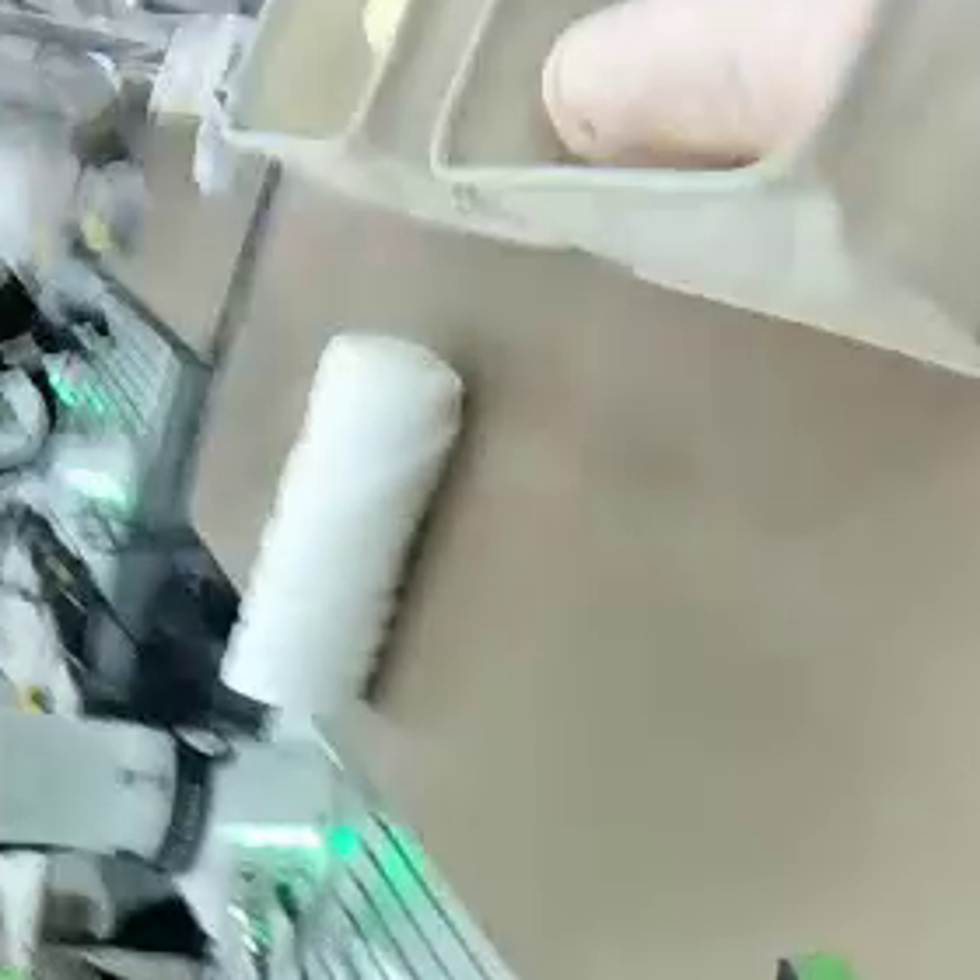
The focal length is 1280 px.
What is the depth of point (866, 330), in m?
0.428
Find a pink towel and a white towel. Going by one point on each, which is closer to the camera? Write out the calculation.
Pink towel: at (705, 64), depth ≈ 42.2 cm
White towel: at (344, 519), depth ≈ 68.5 cm
Comparison: 42.2 < 68.5
Answer: pink towel
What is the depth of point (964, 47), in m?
0.293
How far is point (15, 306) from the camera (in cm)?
106.1
